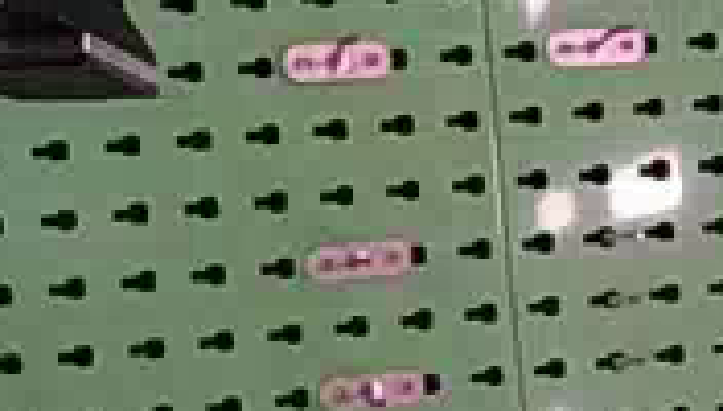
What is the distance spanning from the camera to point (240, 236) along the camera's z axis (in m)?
0.677

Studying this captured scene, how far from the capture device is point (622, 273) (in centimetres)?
66.9

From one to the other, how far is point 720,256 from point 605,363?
0.412ft

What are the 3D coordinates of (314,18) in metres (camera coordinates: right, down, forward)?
(-0.031, -0.135, 0.685)

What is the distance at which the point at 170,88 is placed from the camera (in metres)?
0.685

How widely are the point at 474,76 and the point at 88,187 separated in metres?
0.289

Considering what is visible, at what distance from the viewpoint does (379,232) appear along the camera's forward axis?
0.675m

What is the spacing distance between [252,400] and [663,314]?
0.321 meters

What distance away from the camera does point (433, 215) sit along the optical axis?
26.56 inches

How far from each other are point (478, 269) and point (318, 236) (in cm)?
12.2

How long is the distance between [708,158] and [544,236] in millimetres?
145

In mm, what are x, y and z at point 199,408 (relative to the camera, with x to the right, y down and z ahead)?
(-116, 150, 672)

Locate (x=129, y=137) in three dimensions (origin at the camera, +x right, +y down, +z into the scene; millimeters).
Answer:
(-164, -47, 698)

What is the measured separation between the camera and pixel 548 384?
0.666m

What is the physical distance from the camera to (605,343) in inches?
26.23

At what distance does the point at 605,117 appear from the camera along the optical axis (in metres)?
0.674

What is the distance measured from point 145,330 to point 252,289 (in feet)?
0.264

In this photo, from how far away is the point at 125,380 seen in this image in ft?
2.212
